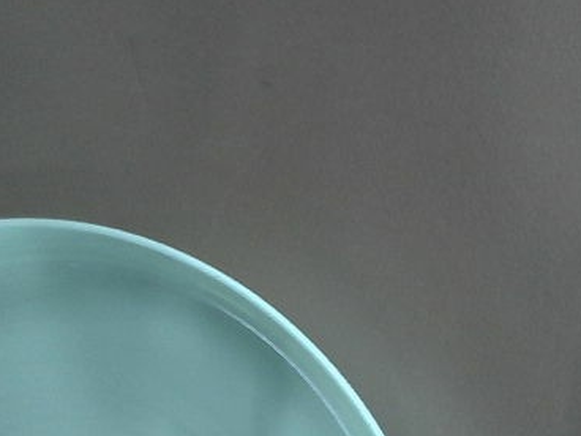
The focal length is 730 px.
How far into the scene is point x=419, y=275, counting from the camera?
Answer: about 16.7cm
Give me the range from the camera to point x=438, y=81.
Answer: about 16.5cm
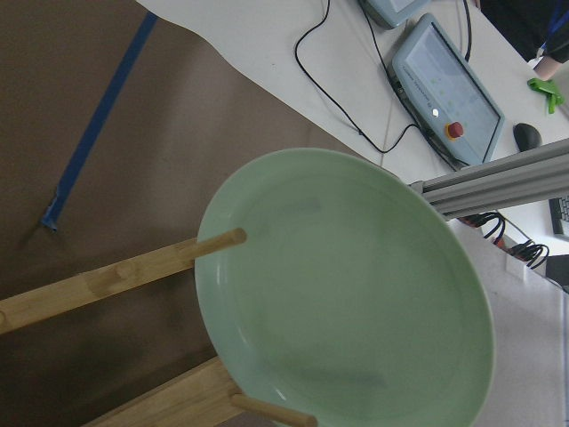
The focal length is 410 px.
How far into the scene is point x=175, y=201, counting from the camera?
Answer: about 37.1cm
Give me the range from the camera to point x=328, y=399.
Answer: about 28.4cm
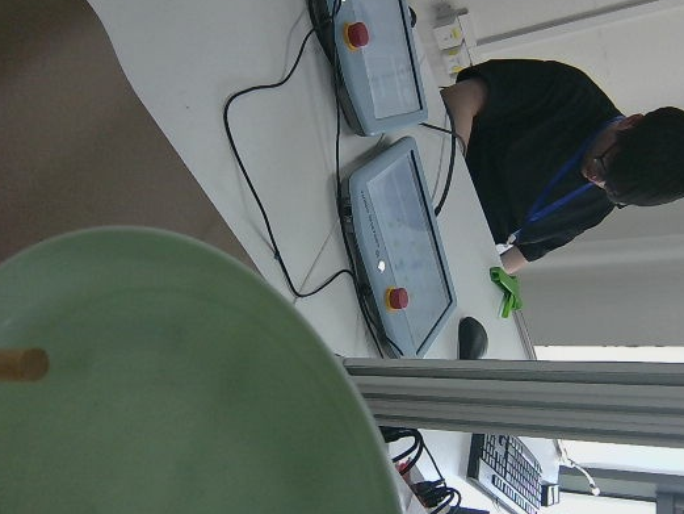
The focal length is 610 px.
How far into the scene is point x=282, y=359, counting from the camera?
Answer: about 20.7cm
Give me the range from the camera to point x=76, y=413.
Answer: about 21.0cm
